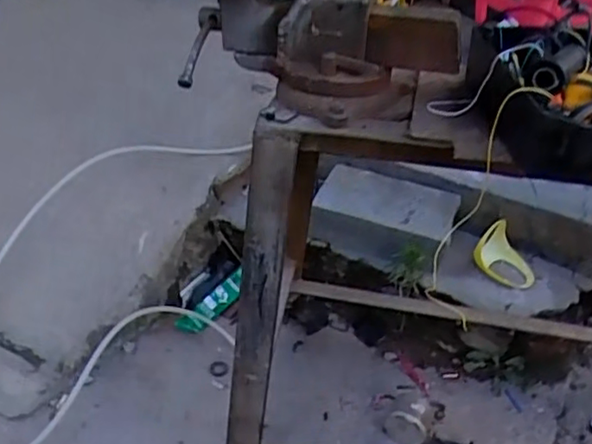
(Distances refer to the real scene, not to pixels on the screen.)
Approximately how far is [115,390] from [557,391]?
950mm

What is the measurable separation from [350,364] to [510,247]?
46.6cm

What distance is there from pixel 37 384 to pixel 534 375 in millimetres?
1055

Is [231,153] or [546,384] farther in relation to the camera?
[231,153]

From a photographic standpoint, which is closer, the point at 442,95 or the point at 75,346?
the point at 442,95

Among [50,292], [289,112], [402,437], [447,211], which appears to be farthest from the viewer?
[447,211]

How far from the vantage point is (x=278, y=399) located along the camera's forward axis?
1317mm

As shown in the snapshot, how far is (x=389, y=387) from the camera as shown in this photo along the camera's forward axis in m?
1.360

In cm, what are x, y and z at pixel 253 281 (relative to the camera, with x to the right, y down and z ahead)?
(-6.2, 8.6, 91.7)

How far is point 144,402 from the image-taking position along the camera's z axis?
1.297 metres

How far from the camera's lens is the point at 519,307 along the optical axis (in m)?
1.377

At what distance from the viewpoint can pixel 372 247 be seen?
4.709ft

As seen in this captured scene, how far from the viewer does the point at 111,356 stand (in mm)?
1372

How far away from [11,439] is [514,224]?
1159 mm

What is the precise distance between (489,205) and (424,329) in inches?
12.67

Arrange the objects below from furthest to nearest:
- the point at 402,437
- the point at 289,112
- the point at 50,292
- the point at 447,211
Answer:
the point at 447,211 → the point at 50,292 → the point at 402,437 → the point at 289,112

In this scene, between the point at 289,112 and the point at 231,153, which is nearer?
the point at 289,112

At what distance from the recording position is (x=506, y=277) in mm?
1472

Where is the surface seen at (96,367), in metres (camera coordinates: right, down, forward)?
(-0.423, 0.308, 1.337)

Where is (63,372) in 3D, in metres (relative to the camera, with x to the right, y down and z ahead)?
(-0.477, 0.310, 1.297)

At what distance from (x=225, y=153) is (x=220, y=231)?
0.216 m

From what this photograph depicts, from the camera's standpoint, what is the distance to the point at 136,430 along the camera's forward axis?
1.246 meters

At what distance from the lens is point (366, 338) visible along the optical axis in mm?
1461
